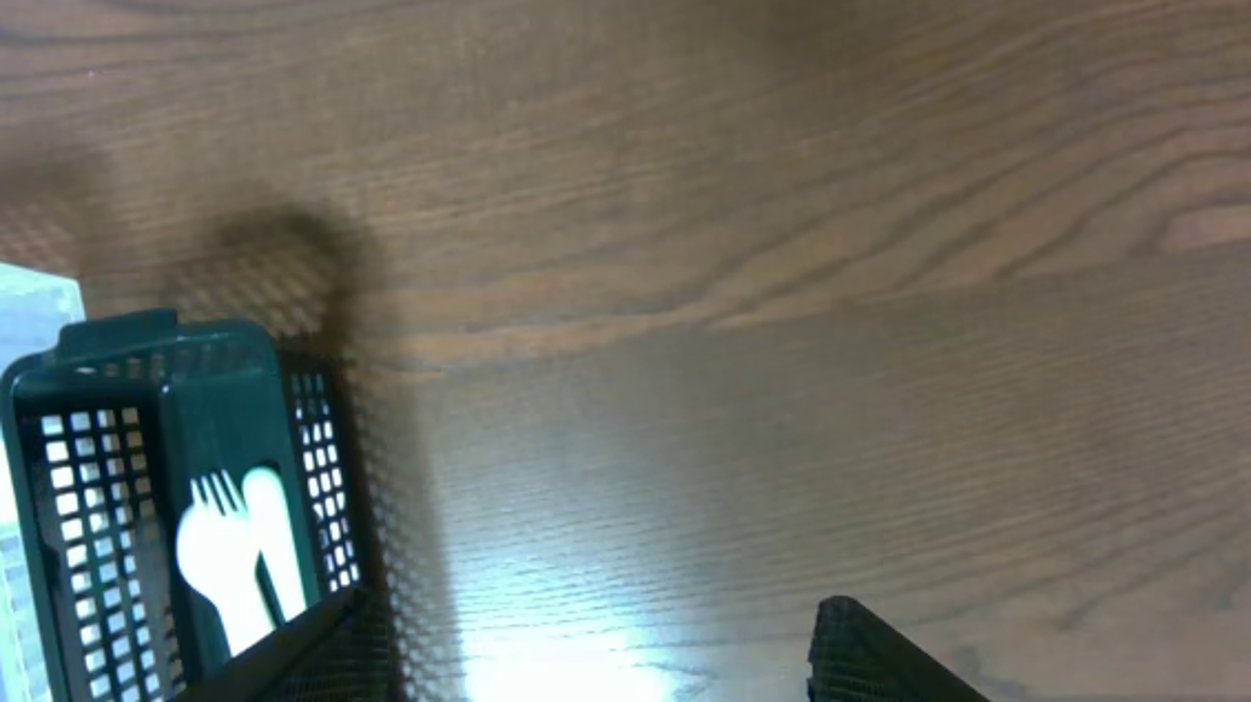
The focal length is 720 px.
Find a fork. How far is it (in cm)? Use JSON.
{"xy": [218, 552], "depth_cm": 38.1}
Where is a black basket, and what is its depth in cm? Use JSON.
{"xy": [160, 401], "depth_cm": 38.6}
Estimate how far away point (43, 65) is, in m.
0.396
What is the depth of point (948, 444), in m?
0.360
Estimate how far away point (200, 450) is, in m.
0.387
